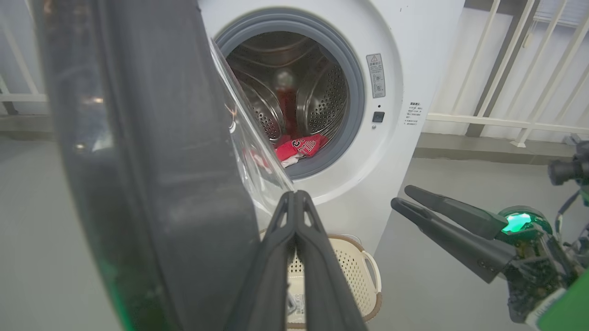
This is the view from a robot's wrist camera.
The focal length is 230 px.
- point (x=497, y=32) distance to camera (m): 0.995
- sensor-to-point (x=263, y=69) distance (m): 0.710
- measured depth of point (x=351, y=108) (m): 0.441
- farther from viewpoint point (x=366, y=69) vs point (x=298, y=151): point (x=298, y=151)
